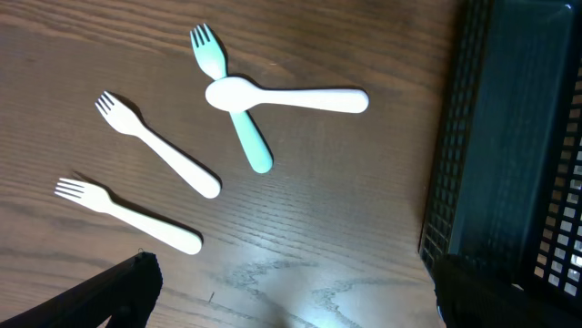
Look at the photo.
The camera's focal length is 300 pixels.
hand-frame displacement to the teal fork = Left by 8.2 cm / up by 4.2 cm / forward by 23.5 cm.
the black basket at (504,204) lateral side vs the fingertips = Right.
the black basket approach-axis distance ahead of gripper = 16.8 cm.
approach-axis distance from the jaw tips to the white spoon at (233,95) = 22.0 cm.
lateral correction for the white spoon at (233,95) = Left.
the white spoon at (233,95) vertical alignment error from the gripper's centerline, hand camera = Up by 0.6 cm.
